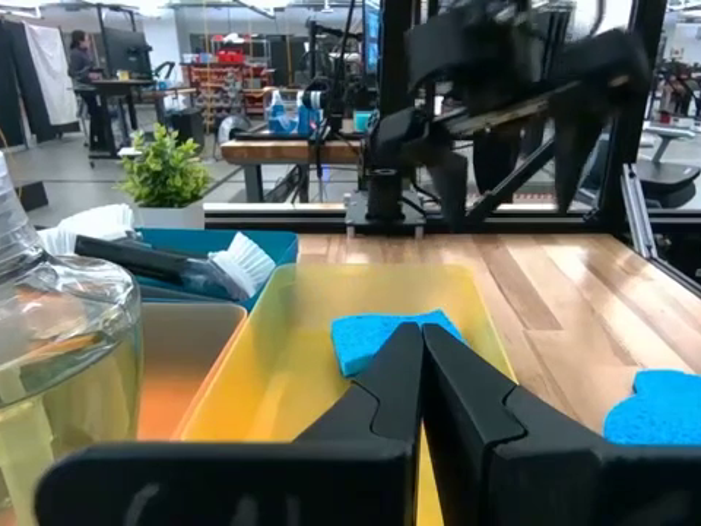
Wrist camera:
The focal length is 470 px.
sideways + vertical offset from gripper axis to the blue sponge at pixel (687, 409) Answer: 8.6 in right, then 6.6 in down.
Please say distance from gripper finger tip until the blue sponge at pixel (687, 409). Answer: 13.4 in.
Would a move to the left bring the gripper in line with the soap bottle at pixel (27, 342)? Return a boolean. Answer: True
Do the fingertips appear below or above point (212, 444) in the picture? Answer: Above.
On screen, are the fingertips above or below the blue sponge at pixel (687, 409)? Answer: Above.
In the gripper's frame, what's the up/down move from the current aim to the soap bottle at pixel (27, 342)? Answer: 0.2 in up.
